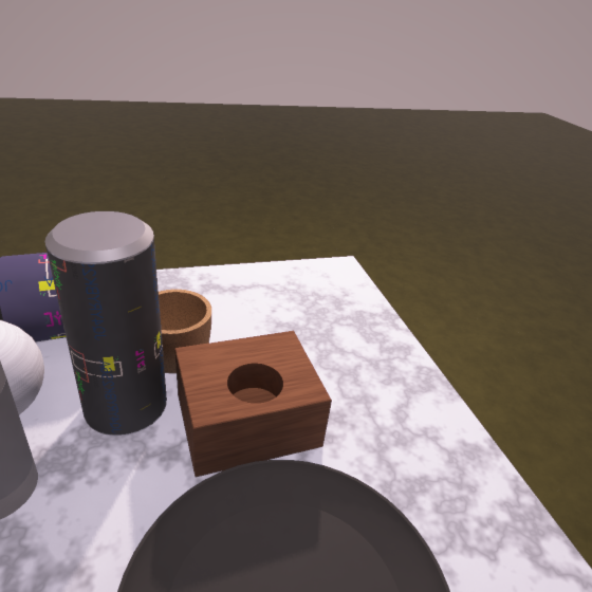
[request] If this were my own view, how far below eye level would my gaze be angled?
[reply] roughly 34 deg
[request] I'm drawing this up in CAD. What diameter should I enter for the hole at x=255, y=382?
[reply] roughly 0.035 meters
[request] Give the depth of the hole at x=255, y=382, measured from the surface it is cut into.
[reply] roughly 0.022 meters
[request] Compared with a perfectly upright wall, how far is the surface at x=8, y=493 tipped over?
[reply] roughly 1 deg
